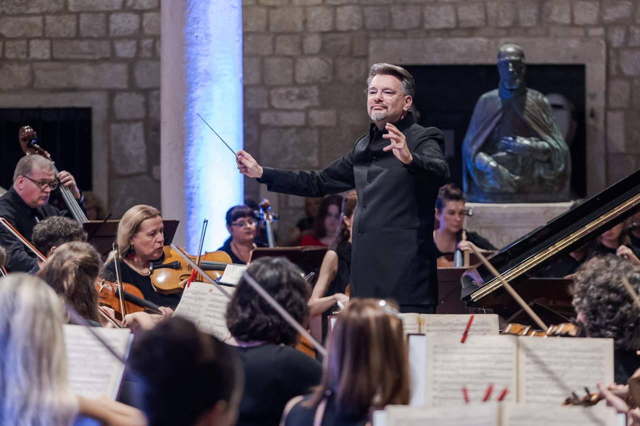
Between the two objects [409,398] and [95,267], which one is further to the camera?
[95,267]

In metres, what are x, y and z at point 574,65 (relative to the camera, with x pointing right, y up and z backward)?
(2.45, 1.42, -13.49)

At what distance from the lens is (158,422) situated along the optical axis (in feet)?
8.49

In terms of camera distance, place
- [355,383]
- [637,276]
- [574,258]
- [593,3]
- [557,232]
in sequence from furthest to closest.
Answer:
1. [593,3]
2. [574,258]
3. [557,232]
4. [637,276]
5. [355,383]

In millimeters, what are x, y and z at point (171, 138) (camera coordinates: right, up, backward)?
(-1000, 501, -9422)

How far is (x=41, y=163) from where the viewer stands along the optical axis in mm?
8562

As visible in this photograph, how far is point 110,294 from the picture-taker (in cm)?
650

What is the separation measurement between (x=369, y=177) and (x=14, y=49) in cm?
947

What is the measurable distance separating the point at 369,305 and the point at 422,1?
36.0 feet

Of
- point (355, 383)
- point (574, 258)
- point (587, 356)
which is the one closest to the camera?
point (355, 383)

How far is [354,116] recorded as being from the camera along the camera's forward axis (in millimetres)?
14023

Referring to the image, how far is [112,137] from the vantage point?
46.1 feet

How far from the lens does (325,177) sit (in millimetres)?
5742

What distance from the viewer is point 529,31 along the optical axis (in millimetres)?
13602

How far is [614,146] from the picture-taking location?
44.2ft

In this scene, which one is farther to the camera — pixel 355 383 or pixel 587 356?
pixel 587 356

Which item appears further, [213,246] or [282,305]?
[213,246]

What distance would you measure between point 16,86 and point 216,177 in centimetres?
531

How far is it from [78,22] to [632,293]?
421 inches

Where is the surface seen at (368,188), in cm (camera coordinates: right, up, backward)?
(18, 9, -526)

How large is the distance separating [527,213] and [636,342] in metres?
6.19

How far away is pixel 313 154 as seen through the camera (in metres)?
14.1

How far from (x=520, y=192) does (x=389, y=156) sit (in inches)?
214
